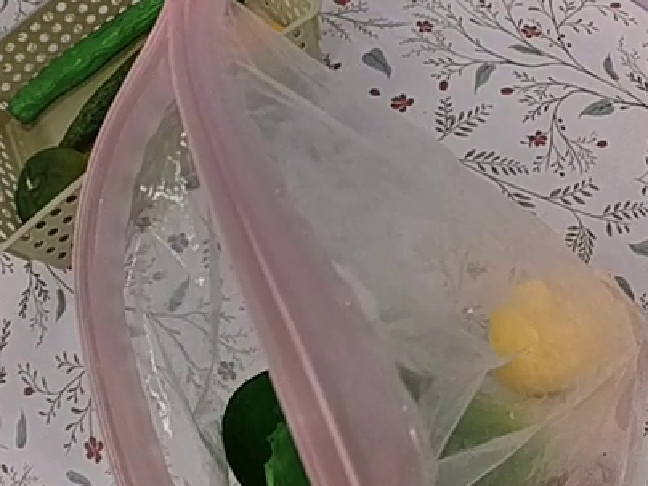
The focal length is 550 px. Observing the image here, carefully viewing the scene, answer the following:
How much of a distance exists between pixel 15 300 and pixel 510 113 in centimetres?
43.1

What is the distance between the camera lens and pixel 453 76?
411 mm

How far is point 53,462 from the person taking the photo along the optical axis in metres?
0.363

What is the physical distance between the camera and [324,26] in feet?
1.471

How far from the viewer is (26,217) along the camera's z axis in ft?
1.230

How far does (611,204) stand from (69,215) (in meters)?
0.387

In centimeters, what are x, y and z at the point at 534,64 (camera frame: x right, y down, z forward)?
(16.8, -14.4, 40.2)

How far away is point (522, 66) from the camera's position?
40.4 cm

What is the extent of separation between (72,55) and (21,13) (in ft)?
0.591

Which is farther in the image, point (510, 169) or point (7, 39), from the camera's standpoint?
point (7, 39)

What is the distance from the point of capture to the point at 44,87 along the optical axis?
44.9cm

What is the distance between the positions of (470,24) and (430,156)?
137 mm

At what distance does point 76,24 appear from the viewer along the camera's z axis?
44.6cm

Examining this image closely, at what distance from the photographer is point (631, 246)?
0.343 m

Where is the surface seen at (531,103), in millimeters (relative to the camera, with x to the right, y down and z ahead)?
(159, -108, 392)

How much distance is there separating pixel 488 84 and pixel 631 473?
304 mm

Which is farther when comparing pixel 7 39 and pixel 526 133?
pixel 7 39

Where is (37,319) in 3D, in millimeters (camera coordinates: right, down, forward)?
(-235, 62, 405)

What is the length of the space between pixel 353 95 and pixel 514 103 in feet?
0.412

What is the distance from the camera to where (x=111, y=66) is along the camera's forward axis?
1.539ft
